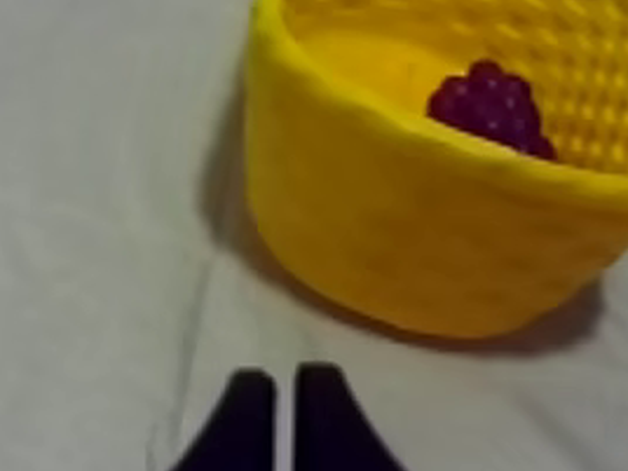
please estimate depth for the spot at pixel x=472, y=397
(Unit: cm) Tell me briefly.
Roughly 34.5 centimeters.
Where along the depth axis is the spot at pixel x=406, y=226, counting from the camera (cm)? Tell me briefly.
29.7 centimeters from the camera.
What's the distance from my viewpoint to the spot at pixel x=429, y=247 (cm)? Tell me briefly.
Close to 30.4 centimeters.
I want to know how far the spot at pixel x=542, y=282 is from the spot at pixel x=594, y=127. (Unit: cm) Answer in a sentence.
That's roughly 12.1 centimeters.
Give me the range from the camera to the spot at pixel x=542, y=282. (Unit: cm) Tell me briefly.
Roughly 32.2 centimeters from the viewpoint.
Give me the range from the camera to the spot at pixel x=594, y=127. (Unit: cm) Tell me briefly.
Roughly 41.0 centimeters from the viewpoint.
Determine whether the spot at pixel x=48, y=427 is positioned at a distance of less than 51 centimeters from the camera.
Yes
How far does the spot at pixel x=141, y=153 lie from the point of view of this shot (cm)? Tell me briefly.
Depth: 37.9 centimeters.
